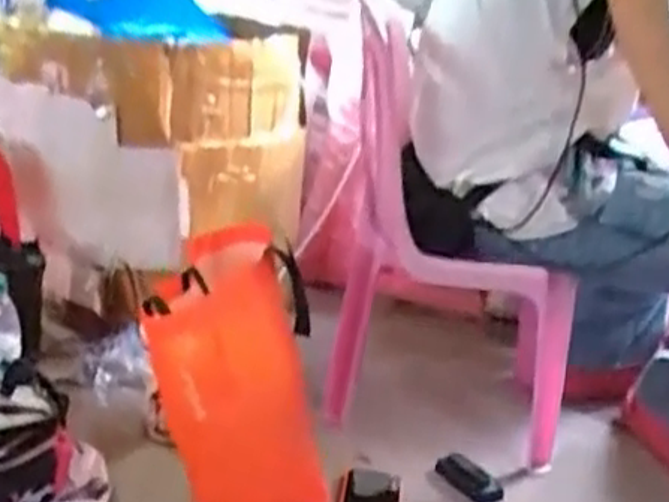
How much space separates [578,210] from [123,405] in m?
0.733

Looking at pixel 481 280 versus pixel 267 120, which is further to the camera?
pixel 267 120

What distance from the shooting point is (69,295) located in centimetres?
166.1

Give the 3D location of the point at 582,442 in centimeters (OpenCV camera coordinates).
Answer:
(38.5, 29.7, 149.1)

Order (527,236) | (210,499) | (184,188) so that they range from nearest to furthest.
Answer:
(210,499)
(527,236)
(184,188)

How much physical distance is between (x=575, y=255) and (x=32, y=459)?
758 mm

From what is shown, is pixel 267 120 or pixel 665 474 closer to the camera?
pixel 665 474

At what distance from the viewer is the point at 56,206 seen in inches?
67.49

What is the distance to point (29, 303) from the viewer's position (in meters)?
1.549

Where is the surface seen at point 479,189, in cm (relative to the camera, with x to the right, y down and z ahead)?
(19.4, -8.2, 129.1)

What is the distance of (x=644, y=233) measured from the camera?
1264mm

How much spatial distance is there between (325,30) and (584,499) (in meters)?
1.246

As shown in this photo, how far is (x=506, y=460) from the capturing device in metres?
1.501

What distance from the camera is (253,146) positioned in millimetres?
1755

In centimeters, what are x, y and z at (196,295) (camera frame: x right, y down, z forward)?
(-17.4, 5.7, 120.4)

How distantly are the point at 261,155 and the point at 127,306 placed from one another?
36.7 centimetres

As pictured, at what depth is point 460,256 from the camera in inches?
55.40

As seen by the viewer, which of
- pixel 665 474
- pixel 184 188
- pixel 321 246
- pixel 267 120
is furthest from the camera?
pixel 321 246

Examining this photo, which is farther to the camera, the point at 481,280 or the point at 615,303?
the point at 615,303

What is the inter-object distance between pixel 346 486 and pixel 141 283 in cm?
46.4

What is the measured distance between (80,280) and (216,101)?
393 millimetres

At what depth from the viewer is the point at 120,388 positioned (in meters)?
1.467

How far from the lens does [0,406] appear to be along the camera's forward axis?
1.138m
